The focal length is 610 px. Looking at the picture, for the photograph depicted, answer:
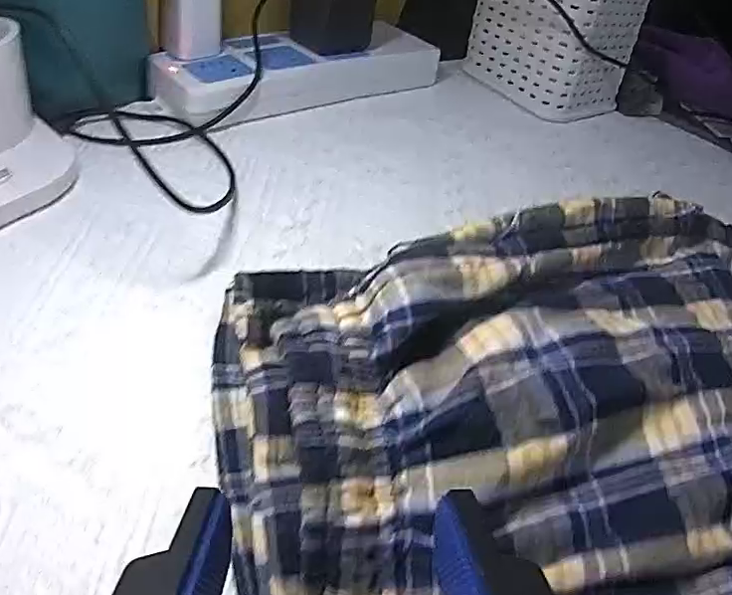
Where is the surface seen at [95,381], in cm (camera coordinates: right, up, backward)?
(-9.2, -2.8, -19.2)

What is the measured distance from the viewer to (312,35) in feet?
1.166

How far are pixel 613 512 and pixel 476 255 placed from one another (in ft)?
0.285

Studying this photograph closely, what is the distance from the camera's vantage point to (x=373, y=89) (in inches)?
15.01

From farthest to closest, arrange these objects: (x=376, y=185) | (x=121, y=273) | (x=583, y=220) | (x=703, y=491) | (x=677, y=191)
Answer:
(x=677, y=191)
(x=376, y=185)
(x=121, y=273)
(x=583, y=220)
(x=703, y=491)

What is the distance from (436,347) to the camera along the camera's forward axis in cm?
17.4

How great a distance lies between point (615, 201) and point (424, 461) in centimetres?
12.9

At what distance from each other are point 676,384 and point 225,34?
32.5cm

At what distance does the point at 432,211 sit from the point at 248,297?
12.3 centimetres

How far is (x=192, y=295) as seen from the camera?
23.0 cm

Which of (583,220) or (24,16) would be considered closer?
(583,220)

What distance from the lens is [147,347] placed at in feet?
0.681

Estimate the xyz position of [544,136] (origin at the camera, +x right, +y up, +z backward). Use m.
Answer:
(0.119, 0.108, -0.385)

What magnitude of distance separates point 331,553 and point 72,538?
76 mm

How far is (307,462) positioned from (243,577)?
37 mm

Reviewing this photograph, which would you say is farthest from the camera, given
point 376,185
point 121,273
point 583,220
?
point 376,185

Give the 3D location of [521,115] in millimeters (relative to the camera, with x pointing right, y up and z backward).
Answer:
(108, 127, -401)

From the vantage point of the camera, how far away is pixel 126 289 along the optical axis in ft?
0.742

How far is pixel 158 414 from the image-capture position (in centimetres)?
18.8

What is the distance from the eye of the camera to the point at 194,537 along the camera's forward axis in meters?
0.094

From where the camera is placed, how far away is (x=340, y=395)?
0.173 m

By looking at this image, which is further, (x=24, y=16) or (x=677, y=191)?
(x=677, y=191)

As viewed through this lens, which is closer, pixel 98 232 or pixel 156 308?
pixel 156 308
